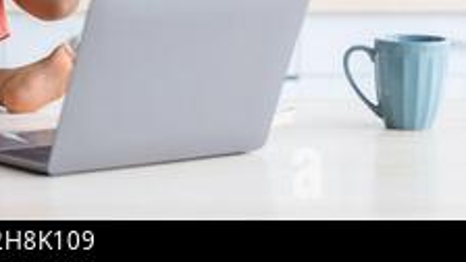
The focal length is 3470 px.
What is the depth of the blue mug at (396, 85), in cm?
414.3
